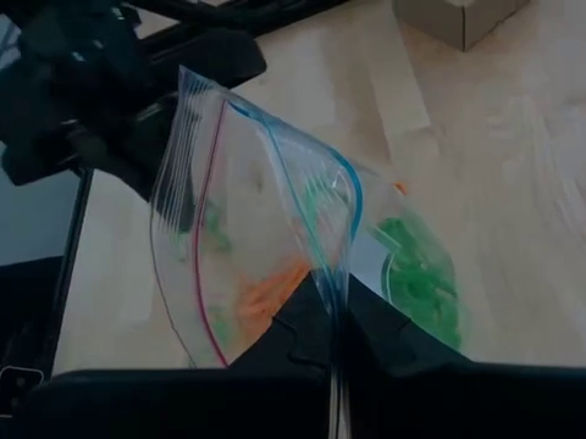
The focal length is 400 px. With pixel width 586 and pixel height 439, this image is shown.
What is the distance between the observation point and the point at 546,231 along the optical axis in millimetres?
298

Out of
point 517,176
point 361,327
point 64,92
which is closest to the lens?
point 361,327

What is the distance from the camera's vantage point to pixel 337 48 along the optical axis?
0.467m

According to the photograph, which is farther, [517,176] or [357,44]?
[357,44]

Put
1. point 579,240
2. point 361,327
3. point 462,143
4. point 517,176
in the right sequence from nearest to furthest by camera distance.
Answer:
point 361,327 < point 579,240 < point 517,176 < point 462,143

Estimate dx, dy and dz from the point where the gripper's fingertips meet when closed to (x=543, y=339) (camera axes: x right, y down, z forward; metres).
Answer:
(0.161, 0.063, 0.159)

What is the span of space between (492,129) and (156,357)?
369 mm

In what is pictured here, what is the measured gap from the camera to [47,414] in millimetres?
36

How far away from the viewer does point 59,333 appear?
42.1 cm

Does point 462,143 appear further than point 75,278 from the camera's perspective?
No

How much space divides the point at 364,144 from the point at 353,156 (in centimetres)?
1.7

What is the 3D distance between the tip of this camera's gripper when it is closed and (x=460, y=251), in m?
0.238

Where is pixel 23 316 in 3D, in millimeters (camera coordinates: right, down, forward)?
(-295, 106, 424)

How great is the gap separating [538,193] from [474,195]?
47 millimetres

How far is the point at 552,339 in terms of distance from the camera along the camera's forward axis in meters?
0.266

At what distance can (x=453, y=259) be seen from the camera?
0.313 metres

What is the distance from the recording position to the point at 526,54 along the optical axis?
0.373m

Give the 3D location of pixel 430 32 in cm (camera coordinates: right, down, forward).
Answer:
(14.6, -20.0, 42.1)

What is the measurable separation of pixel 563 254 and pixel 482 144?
11.4 centimetres

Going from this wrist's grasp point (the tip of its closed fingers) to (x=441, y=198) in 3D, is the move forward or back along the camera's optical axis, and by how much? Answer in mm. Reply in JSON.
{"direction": "forward", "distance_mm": 229}

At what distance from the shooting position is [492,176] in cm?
33.1

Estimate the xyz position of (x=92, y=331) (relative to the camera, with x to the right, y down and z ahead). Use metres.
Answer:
(-0.210, 0.117, 0.406)

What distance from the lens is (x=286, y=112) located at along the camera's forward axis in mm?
450

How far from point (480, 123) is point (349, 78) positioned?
0.151 m

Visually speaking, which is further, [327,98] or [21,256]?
[21,256]

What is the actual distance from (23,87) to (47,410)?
0.200 m

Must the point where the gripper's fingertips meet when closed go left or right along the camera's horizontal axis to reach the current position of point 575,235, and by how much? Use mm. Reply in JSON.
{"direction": "right", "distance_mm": 198}
